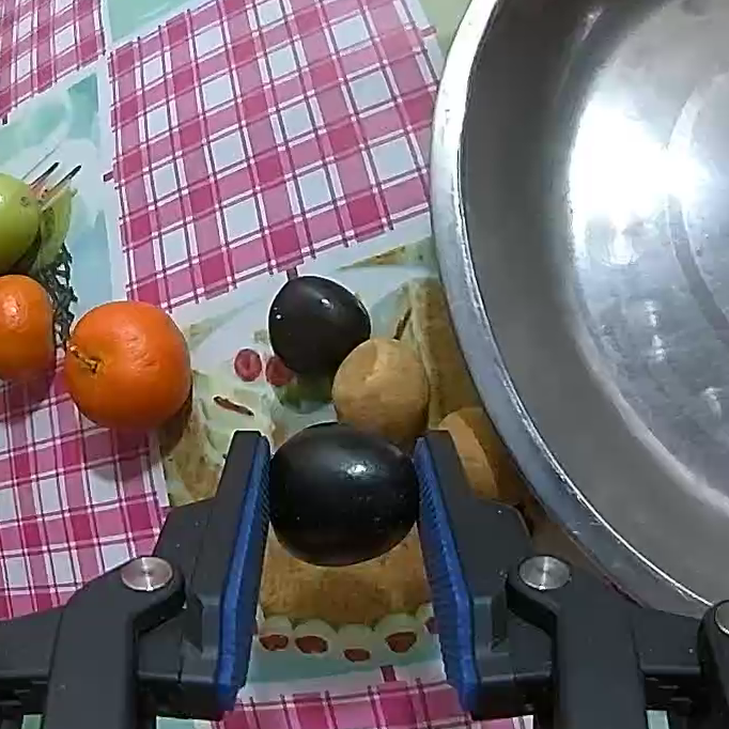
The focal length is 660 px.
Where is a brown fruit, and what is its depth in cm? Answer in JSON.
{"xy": [382, 379], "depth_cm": 15.9}
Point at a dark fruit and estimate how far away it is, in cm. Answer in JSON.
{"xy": [340, 491], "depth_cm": 11.0}
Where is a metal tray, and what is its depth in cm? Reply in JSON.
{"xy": [726, 230], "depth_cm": 15.5}
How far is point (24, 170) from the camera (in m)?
0.260
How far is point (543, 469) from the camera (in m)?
0.128
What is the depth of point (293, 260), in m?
0.200
